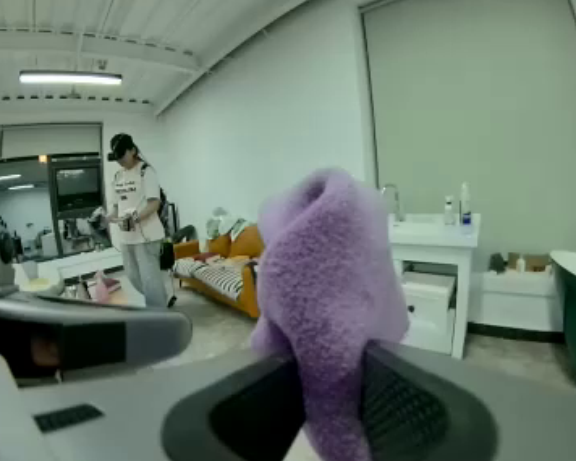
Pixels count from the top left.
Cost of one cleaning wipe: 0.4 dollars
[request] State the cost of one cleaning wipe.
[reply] One cleaning wipe costs 0.4 dollars.
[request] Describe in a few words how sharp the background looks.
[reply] Slightly soft and blurry
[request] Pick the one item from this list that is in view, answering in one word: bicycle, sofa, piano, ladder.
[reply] Sofa
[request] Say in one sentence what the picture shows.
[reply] A gripper holds a fuzzy purple cloth in a white-walled room, with a person in a cap standing near an orange sofa in the background.
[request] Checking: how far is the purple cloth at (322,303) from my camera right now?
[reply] 0.090 metres
